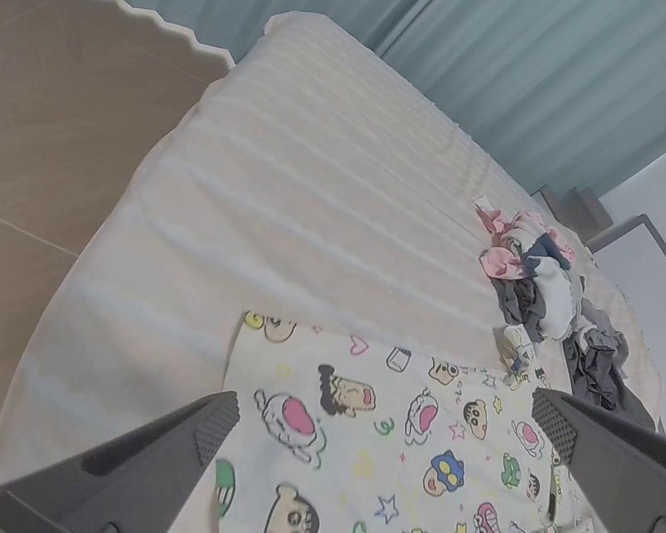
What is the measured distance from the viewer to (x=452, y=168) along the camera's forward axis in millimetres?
749

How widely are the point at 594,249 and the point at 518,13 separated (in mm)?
1464

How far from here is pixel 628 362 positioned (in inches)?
33.24

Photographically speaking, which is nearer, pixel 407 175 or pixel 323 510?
pixel 323 510

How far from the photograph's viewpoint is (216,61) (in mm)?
1137

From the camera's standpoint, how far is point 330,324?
0.303m

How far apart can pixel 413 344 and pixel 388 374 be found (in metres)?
0.069

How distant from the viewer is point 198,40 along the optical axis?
112.0 cm

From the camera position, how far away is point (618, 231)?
4.655 feet

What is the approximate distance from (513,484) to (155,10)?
1.800m

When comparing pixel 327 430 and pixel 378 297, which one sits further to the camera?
pixel 378 297

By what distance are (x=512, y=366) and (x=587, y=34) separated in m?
1.454

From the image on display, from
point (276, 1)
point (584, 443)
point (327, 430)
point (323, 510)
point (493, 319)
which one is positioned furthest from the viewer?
point (276, 1)

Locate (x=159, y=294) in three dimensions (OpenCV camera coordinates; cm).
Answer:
(-13.4, 2.3, 23.1)

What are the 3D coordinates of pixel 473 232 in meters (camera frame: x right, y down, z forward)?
(0.294, -0.069, 0.613)

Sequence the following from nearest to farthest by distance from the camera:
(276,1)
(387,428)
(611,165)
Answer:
(387,428) → (276,1) → (611,165)

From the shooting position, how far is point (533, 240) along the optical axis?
601 millimetres

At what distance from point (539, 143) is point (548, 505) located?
64.66 inches

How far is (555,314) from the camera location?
50.7 cm

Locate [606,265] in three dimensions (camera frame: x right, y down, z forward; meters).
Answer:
(1.610, 0.023, 1.433)

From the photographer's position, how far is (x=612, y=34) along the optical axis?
805mm

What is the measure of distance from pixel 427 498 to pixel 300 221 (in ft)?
1.013

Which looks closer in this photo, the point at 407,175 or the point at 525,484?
the point at 525,484
